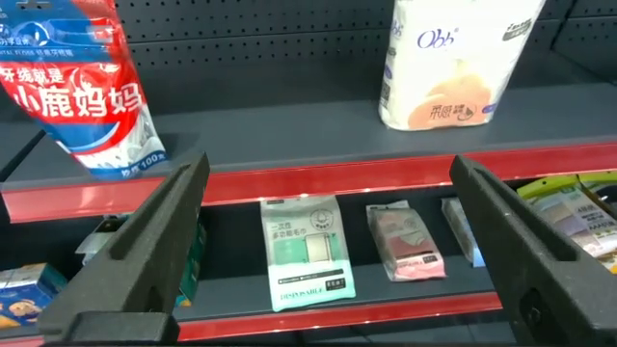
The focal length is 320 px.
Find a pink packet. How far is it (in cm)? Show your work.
Pixel: (405, 240)
Edges: (379, 251), (429, 233)
Span in the image = sqrt((429 - 379)**2 + (251 - 233)**2) = 53 px
Actual span ~ 12.6 cm
Distance from the camera = focal length * actual span / span in the image = 320 * 12.6 / 53 = 76.1 cm
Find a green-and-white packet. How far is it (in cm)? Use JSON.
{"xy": [308, 248], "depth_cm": 69.3}
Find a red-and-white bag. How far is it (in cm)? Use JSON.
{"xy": [83, 92], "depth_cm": 32.2}
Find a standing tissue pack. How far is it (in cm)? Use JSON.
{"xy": [453, 63], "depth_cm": 36.3}
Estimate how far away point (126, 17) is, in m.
0.55
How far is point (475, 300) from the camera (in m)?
0.68
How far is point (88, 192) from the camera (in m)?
0.40
